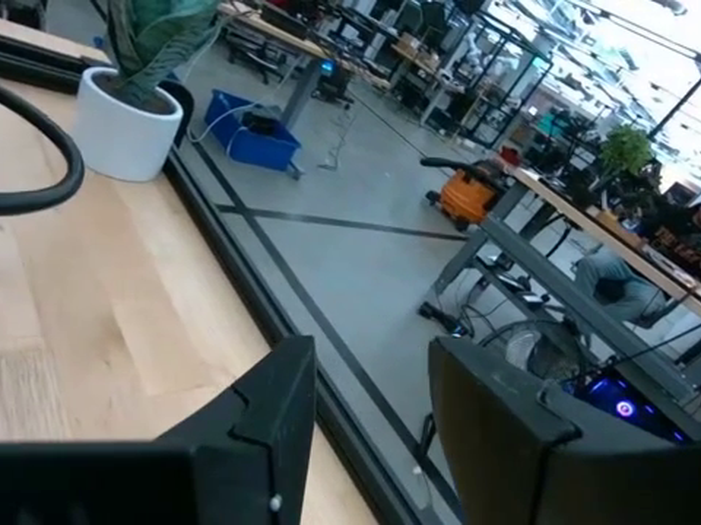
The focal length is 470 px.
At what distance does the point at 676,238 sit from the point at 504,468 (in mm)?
2667

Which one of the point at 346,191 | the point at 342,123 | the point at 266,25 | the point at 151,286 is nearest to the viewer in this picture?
the point at 151,286

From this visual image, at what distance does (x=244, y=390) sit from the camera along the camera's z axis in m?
0.073

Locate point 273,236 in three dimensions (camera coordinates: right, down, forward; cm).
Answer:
(-40.1, -13.3, 244.2)

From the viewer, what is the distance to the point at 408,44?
513.0 centimetres

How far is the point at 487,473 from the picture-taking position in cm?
7.6

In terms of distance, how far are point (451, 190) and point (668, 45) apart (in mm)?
2246

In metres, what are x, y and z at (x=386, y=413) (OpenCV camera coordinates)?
(0.136, 0.586, 1.838)

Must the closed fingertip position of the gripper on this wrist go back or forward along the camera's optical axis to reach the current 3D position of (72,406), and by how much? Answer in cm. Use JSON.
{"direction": "forward", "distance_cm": 15.4}

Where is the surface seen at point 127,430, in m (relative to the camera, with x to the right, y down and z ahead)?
(-0.132, 0.099, 0.271)

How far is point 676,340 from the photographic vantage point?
225.7 centimetres

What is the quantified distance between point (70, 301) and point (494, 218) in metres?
2.686

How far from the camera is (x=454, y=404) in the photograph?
88 millimetres

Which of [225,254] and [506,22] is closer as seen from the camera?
[225,254]

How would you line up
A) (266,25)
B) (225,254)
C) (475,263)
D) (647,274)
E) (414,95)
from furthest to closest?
1. (414,95)
2. (475,263)
3. (266,25)
4. (647,274)
5. (225,254)

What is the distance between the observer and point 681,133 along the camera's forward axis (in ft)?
13.106

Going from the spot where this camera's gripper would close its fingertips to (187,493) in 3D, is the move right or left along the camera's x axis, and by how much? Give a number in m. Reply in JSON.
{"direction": "left", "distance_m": 0.018}

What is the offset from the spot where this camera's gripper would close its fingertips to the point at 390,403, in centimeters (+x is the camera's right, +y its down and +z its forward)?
(15.3, 54.7, 179.4)

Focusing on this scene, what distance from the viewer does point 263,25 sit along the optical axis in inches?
99.09

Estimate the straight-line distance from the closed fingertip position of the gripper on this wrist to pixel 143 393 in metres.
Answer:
0.240

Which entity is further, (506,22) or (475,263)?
(506,22)

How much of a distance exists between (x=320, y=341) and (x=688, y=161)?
144.62 inches

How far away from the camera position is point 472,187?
4115 millimetres

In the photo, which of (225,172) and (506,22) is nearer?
(225,172)

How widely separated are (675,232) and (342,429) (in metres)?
2.486

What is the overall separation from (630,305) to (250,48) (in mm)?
3806

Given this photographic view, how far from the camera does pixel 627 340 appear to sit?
2072 millimetres
